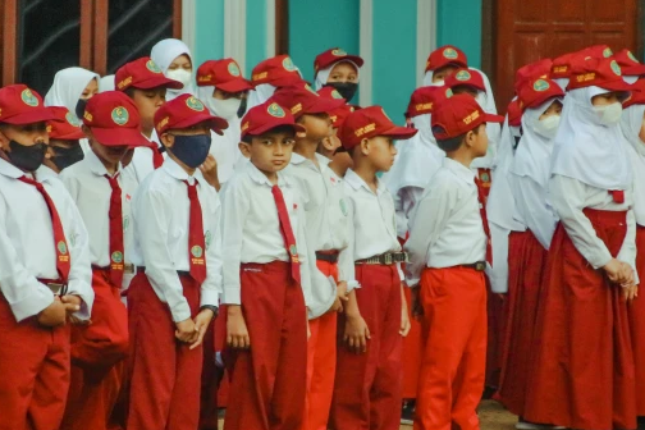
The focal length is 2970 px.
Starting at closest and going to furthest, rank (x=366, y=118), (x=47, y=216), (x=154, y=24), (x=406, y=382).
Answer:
(x=47, y=216)
(x=366, y=118)
(x=406, y=382)
(x=154, y=24)

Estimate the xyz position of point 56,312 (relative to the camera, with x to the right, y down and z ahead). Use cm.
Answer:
(-93, 34, 1041)

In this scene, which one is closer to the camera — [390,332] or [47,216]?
[47,216]

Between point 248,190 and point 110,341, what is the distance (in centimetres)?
85

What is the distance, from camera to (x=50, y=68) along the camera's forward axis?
67.5 ft

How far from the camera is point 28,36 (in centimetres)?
2059

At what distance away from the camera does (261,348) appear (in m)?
11.9

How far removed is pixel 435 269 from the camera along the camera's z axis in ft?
44.5

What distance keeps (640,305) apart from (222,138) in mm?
2425

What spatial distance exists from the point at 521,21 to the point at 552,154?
7676 millimetres

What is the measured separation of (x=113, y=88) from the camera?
623 inches

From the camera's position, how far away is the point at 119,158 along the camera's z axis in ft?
41.9

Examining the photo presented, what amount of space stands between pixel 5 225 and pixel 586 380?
4877 mm

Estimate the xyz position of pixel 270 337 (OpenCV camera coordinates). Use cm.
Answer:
(-21, 49, 1192)

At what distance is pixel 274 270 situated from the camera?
12.0 meters

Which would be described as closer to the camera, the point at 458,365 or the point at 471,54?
the point at 458,365

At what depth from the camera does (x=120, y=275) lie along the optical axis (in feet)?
41.6

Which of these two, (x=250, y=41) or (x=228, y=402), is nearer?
(x=228, y=402)

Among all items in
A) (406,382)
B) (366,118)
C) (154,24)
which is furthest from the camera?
(154,24)

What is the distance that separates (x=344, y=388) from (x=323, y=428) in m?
0.31

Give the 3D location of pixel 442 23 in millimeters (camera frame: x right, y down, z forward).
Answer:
(910, -1456, 22574)

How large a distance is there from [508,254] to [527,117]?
82 centimetres

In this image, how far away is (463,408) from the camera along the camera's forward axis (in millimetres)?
13622
